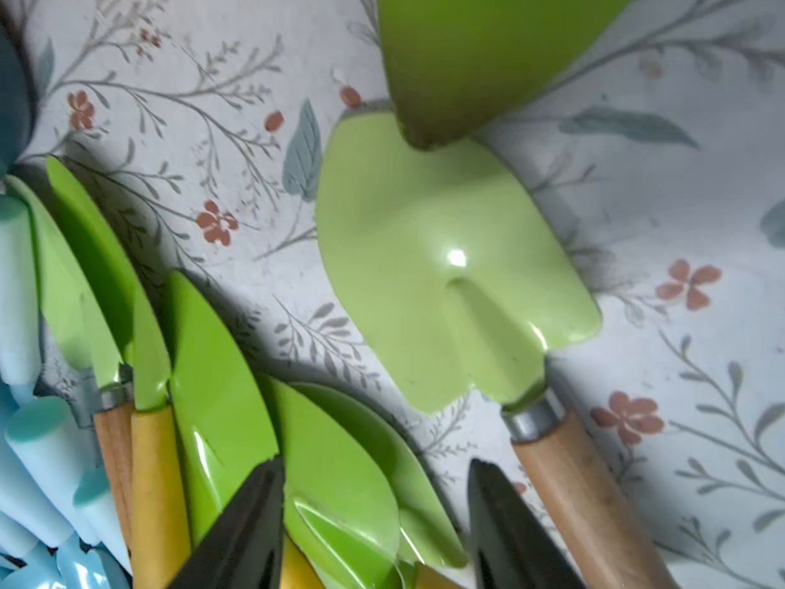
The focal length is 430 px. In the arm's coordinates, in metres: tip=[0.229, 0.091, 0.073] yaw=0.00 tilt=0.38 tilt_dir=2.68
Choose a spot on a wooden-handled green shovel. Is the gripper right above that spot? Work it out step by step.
Wooden-handled green shovel: pixel (448, 277)
Going straight down, the gripper lands at: (442, 347)
Error right in the picture ~ 0.000 m
Error up in the picture ~ 0.024 m
Picture right, in the arm's axes = (cos(yaw), sin(yaw)) = (cos(0.00), sin(0.00)) = (1.000, 0.000)
Picture up, in the arm's axes = (-sin(yaw), cos(yaw)) = (0.000, 1.000)
Move = error right * picture right + error up * picture up = 0.000 * (1.000, 0.000) + 0.024 * (0.000, 1.000) = (0.000, 0.024) m
Target = tip + move = (0.229, 0.091) + (0.000, 0.024) = (0.229, 0.115) m
Length of the move = sqrt(0.000**2 + 0.024**2) = 0.024 m
Lined up (within 0.02 m)? 0.024 >= 0.02, so no
